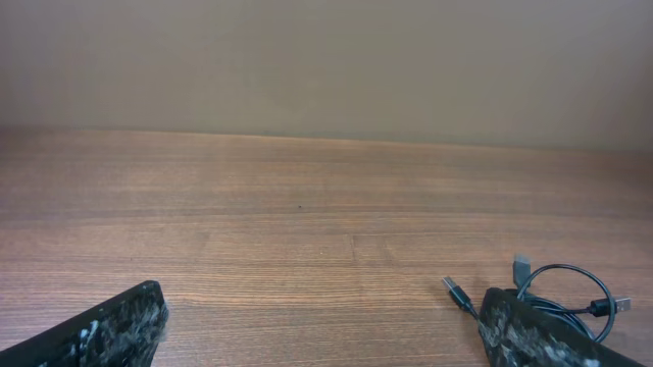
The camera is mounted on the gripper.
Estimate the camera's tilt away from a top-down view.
59 degrees
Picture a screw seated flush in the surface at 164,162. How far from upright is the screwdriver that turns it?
0 degrees
